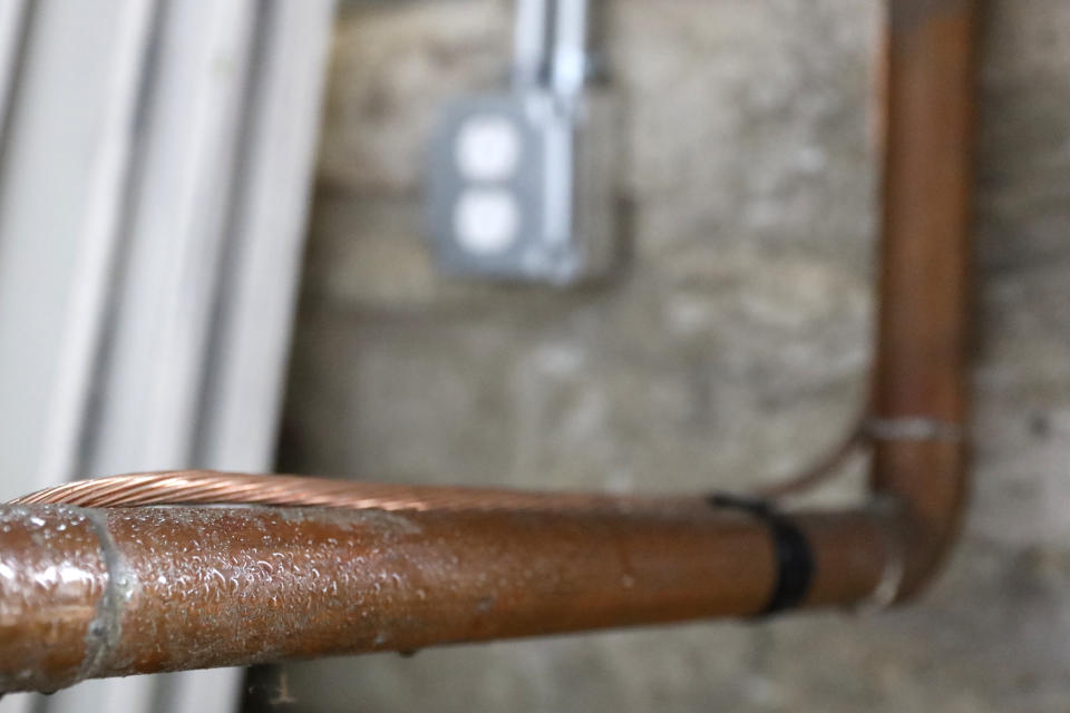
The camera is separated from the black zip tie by 0.740 m.
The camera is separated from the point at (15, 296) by 0.779 m.
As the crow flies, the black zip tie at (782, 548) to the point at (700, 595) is 0.072 m.
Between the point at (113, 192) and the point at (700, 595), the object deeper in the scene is the point at (113, 192).
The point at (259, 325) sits 0.936 m from the camera.
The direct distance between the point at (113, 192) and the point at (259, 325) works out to 0.146 m.
